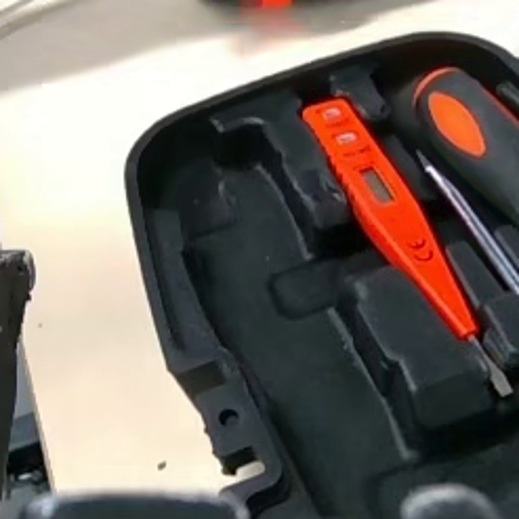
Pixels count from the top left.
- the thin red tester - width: 0.02 m
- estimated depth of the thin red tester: 0.25 m
